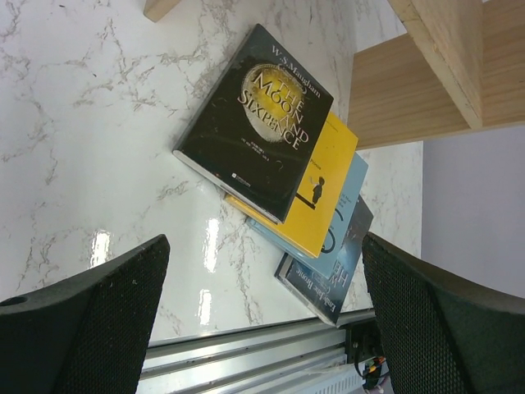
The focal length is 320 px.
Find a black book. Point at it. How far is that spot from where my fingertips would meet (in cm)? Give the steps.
Where the fingertips would meet: at (263, 238), depth ≈ 14.9 cm
Black book: at (250, 139), depth ≈ 37.7 cm
Ahead = object depth - fingertip depth = 37.7 - 14.9 = 22.8 cm
Right of the fingertips ≈ -1.7 cm
Down from the fingertips ≈ -8.8 cm
Total distance = √(ahead² + right² + down²) = √(22.8² + (-1.7)² + (-8.8)²) = 24.5 cm
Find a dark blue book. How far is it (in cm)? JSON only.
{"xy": [321, 293], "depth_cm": 48.0}
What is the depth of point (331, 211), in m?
0.459
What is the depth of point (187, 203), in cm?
34.9
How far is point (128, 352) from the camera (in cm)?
10.4
